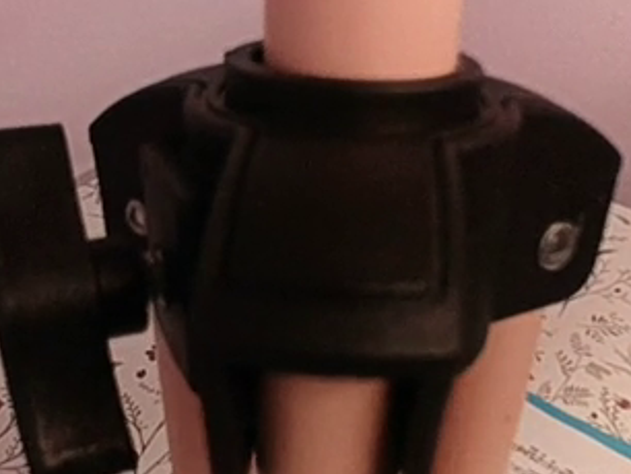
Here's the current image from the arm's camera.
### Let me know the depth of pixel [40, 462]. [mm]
70 millimeters

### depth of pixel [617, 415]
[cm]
48 centimeters

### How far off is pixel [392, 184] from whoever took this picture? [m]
0.05 meters

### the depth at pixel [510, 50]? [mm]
804 millimeters

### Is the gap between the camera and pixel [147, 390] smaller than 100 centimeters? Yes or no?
Yes

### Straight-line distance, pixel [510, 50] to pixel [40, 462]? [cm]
82 centimeters

